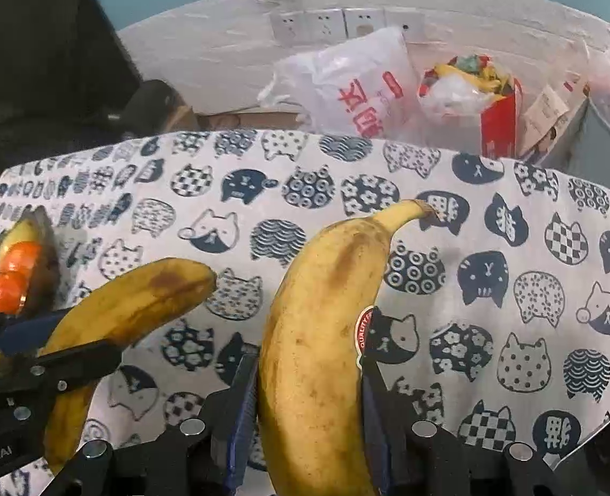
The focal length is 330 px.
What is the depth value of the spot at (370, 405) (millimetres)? roughly 87 mm
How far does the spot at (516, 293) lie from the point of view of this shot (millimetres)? roughly 178 mm
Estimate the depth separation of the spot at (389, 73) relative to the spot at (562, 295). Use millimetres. roughly 405 mm
